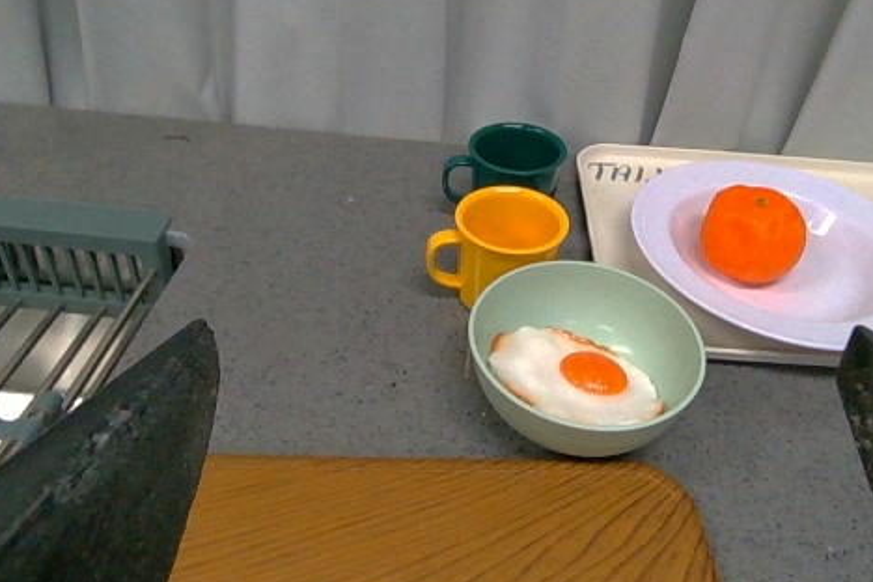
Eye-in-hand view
Input: Should someone behind the camera, looking the same way, grab the orange located at (750, 230) with their left or right hand if they want to reach across their body?
Output: Left
Input: A hand reaching in from which edge of the photo is more likely to knock the plate located at (868, 271), left or right?
Output: Right
